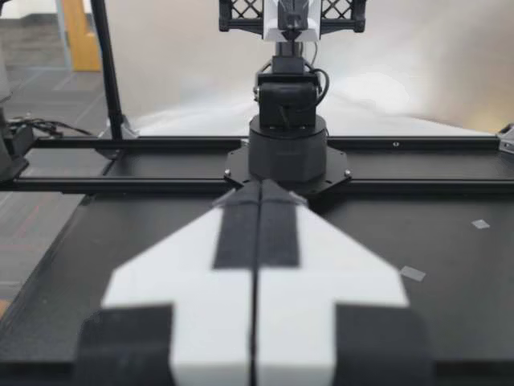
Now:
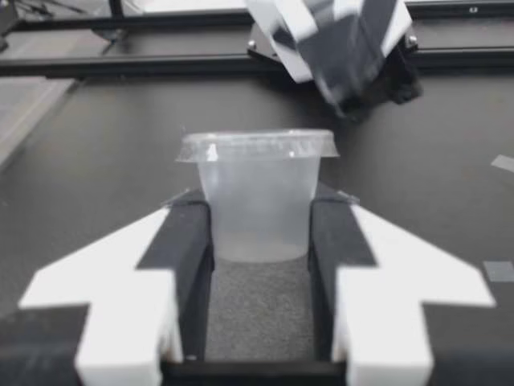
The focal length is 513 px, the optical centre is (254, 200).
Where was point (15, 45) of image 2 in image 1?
[31, 161]
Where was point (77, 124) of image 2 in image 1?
[93, 234]
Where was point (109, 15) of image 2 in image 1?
[110, 138]
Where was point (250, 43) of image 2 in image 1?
[226, 171]
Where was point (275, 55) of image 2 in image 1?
[246, 181]
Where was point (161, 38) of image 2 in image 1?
[154, 159]
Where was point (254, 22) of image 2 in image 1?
[228, 147]
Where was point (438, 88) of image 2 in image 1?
[365, 209]
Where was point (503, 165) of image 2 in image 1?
[406, 271]
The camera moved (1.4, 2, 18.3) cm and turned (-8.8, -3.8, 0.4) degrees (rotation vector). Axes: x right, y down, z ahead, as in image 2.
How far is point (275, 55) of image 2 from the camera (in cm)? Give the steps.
In image 1: (246, 181)
Lens distortion: small
Without the rotation = (246, 181) rotated by (8.8, 3.8, -0.4) degrees = (280, 101)
Disparity in y = 101 − 55 = 46 px
Pixels from centre = 101 − 200 = -99 px
Depth = (focal length × move down − pixels from centre × move ahead) ÷ disparity = (513 × 2 − (-99) × 18.3) ÷ 46 = (1026 − (-1811.7)) ÷ 46 = 2837.7 ÷ 46 = 61.7 cm
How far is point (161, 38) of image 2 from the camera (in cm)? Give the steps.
In image 1: (154, 159)
Lens distortion: small
Without the rotation = (154, 159) rotated by (8.8, 3.8, -0.4) degrees = (186, 80)
Disparity in y = 80 − 38 = 42 px
Pixels from centre = 80 − 200 = -120 px
Depth = (focal length × move down − pixels from centre × move ahead) ÷ disparity = (513 × 2 − (-120) × 18.3) ÷ 42 = (1026 − (-2196)) ÷ 42 = 3222 ÷ 42 = 76.7 cm
